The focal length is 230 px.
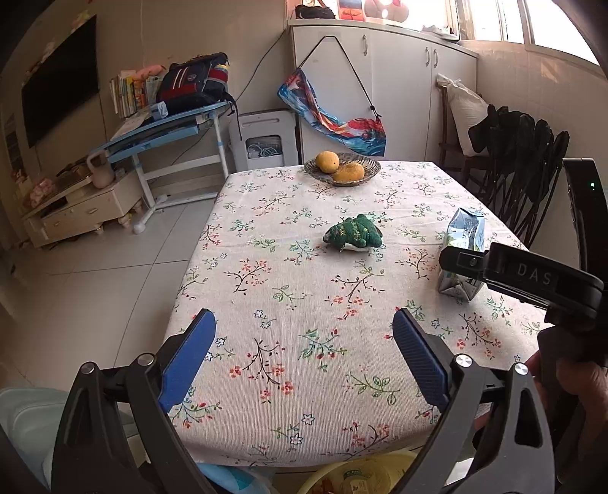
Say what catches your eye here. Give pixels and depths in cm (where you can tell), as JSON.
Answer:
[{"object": "yellow bin", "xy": [365, 475]}, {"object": "green plush frog", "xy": [353, 238], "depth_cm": 26.5}, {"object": "blue desk", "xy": [167, 129], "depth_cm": 85.9}]

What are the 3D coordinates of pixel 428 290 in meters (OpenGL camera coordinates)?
(0.132, -0.046, -0.218)

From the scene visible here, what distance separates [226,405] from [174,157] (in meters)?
1.565

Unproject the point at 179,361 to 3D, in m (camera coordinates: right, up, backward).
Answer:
(-0.046, -0.043, -0.071)

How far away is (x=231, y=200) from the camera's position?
389 millimetres

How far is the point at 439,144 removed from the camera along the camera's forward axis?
3.853ft

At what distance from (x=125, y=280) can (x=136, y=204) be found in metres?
0.686

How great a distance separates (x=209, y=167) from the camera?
4.521 feet

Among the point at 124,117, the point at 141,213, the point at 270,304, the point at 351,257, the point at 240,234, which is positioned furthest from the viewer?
the point at 141,213

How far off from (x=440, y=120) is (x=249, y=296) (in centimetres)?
151.6

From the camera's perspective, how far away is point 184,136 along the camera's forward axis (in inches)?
34.16

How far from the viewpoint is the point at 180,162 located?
1.320m

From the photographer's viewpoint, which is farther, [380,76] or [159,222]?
[159,222]

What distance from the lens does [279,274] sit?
10.01 inches

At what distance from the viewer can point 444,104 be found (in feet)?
3.383

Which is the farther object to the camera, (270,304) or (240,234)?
(240,234)

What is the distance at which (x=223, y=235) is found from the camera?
0.314 meters

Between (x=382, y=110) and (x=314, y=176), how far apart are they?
1004 mm
